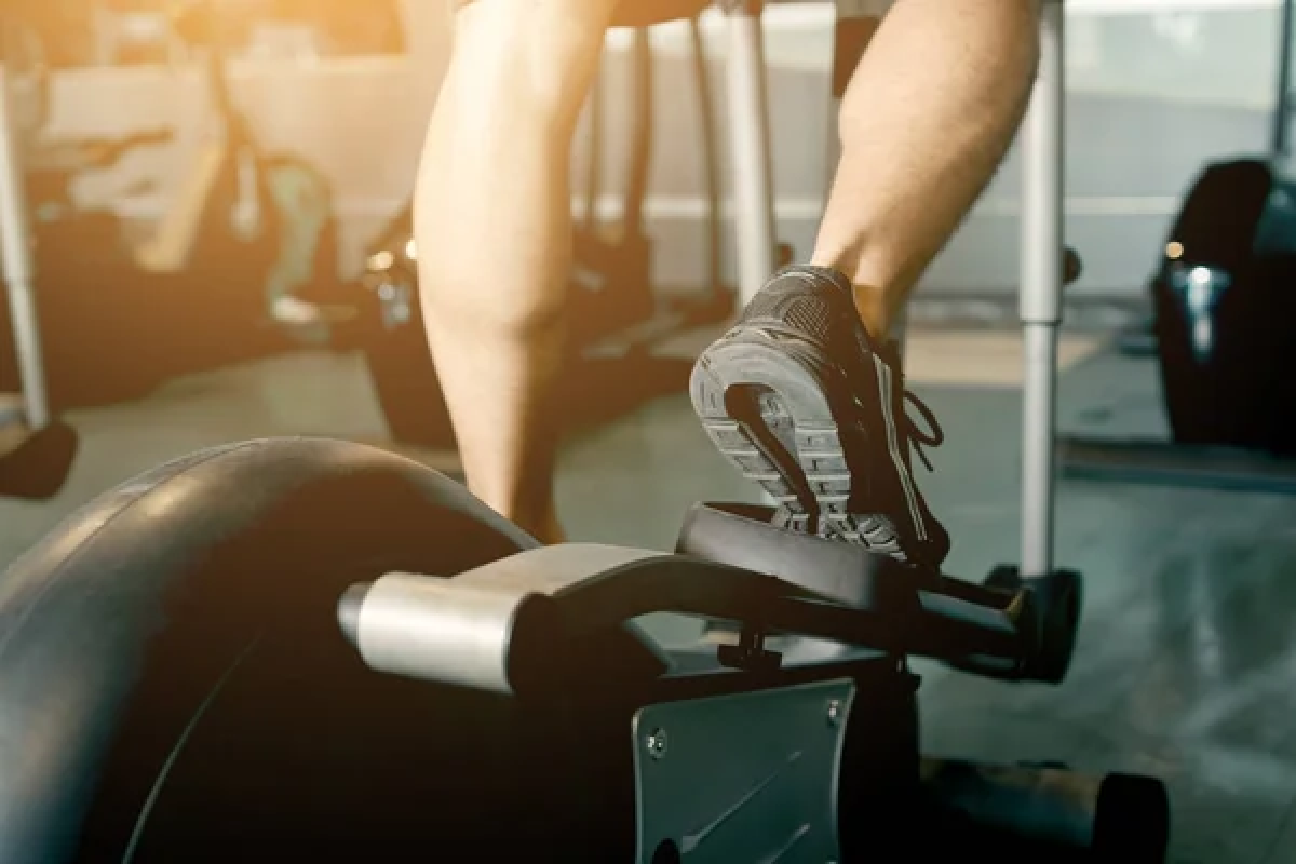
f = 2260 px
Tell me the width of the shoe sole in the real world. 0.09 metres
Tell me the width of the athletic sneaker at [821, 417] in the real world. 0.13 metres
please estimate depth for the shoe sole 1.55 metres
Work out how far the shoe sole at [785, 435] is from the athletic sneaker at [821, 417]. 0.06 metres
